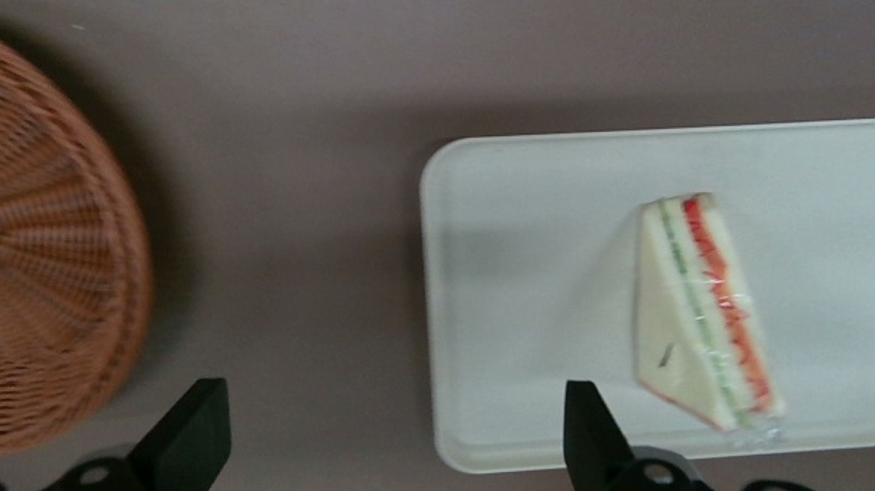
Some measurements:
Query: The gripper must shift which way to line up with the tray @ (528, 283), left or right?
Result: right
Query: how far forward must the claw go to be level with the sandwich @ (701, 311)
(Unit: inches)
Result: 6.9 inches
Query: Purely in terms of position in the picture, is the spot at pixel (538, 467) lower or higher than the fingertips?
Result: lower
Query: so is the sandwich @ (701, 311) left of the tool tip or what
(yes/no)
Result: no
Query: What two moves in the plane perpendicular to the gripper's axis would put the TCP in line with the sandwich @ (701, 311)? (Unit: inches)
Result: 6.7 inches to the right / 1.7 inches down
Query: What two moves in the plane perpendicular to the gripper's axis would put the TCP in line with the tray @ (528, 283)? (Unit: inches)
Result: 2.9 inches to the right / 1.7 inches down
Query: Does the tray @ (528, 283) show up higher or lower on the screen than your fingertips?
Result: higher
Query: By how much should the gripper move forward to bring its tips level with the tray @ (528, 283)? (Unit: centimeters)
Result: 23.8 centimeters
